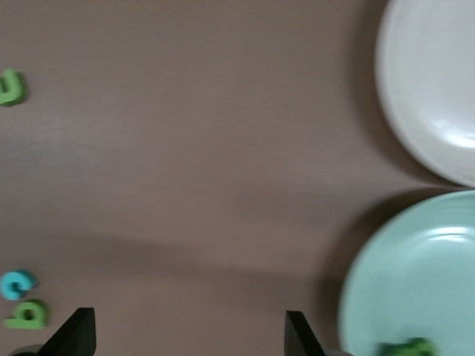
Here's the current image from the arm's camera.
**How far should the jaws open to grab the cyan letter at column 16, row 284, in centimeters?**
2.9 cm

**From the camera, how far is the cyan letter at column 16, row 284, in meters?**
0.279 m

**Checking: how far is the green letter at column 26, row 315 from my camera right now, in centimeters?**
28.0 cm

